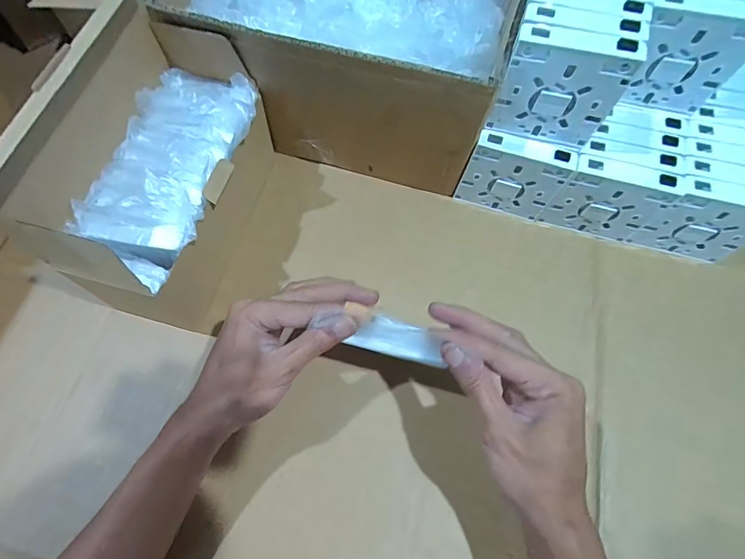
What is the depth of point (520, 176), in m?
0.402
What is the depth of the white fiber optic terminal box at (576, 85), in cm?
33.5
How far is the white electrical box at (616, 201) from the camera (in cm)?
39.7
